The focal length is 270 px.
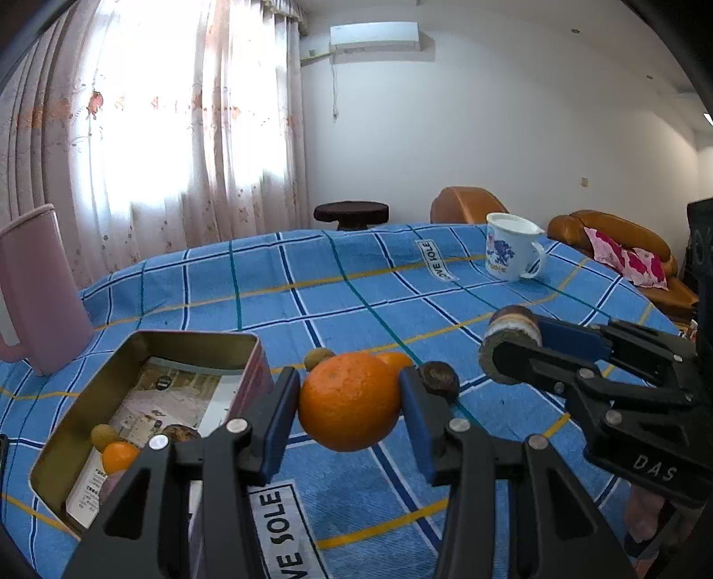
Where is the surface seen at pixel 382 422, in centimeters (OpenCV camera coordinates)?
(1.3, 4.7, 10.2)

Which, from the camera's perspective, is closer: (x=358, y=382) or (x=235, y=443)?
(x=235, y=443)

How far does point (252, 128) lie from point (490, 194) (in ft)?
5.206

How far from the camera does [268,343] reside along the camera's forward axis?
273 mm

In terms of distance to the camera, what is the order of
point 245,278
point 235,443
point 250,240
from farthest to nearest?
1. point 250,240
2. point 245,278
3. point 235,443

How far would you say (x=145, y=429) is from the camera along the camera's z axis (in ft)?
0.528

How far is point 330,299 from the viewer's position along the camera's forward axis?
0.348 meters

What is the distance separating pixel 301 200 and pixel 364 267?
2129 mm

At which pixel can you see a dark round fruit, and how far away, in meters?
[439,379], 0.190 meters

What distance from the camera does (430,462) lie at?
0.219 ft

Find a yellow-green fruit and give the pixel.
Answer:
(319, 356)

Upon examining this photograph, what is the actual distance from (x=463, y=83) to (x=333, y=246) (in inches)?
100.13

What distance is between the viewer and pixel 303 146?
209.3cm

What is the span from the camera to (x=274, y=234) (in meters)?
0.412

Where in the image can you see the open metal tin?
(250, 356)

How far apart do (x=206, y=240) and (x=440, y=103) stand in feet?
7.298

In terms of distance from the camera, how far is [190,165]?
1048 mm

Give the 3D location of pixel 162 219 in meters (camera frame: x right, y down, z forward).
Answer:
(-0.829, -0.379, 0.966)

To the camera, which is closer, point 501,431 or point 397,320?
point 501,431

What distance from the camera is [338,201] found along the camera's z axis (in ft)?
8.048
